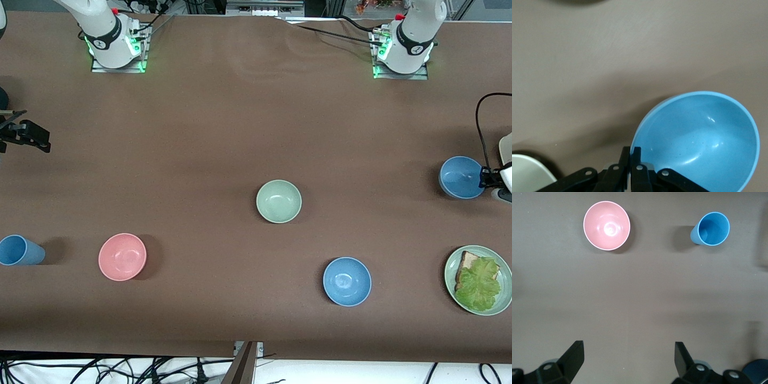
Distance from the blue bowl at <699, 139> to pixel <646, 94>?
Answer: 0.094 metres
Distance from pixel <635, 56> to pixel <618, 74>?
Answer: 0.034 metres
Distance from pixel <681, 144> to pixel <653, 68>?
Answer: 0.108 metres
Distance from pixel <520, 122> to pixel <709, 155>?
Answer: 0.260 metres
